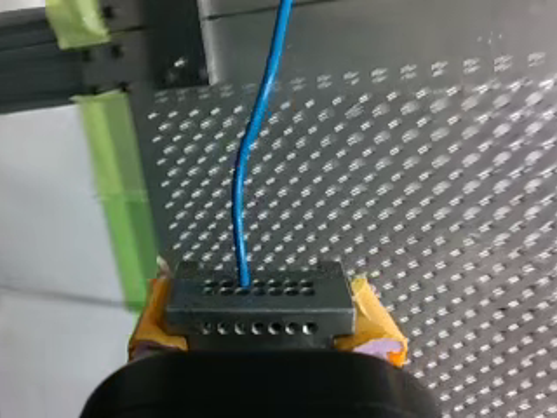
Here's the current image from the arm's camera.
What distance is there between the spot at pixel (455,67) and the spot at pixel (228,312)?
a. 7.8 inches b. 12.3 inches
b. 12.3 inches
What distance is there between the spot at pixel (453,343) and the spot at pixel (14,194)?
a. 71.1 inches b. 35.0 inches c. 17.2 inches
c. 17.2 inches
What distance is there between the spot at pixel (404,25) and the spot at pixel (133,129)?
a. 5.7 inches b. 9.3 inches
b. 9.3 inches
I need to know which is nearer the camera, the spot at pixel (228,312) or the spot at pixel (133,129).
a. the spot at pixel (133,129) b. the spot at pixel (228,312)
b. the spot at pixel (228,312)
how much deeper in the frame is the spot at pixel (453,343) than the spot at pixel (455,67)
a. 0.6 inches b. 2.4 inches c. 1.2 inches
b. 2.4 inches
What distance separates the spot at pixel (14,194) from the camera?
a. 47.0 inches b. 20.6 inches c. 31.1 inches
b. 20.6 inches
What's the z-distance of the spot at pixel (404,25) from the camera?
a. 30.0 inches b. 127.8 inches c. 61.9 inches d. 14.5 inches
d. 14.5 inches
